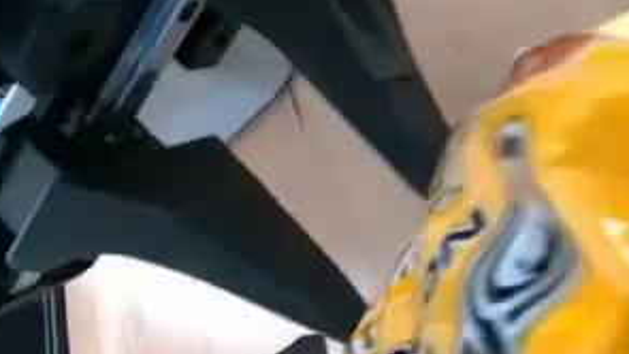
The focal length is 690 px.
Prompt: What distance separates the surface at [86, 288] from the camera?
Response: Approx. 0.412m.

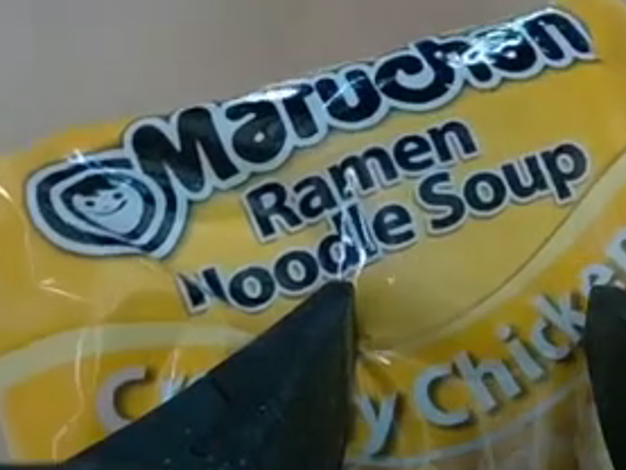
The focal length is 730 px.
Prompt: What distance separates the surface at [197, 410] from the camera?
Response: Approx. 0.071m.

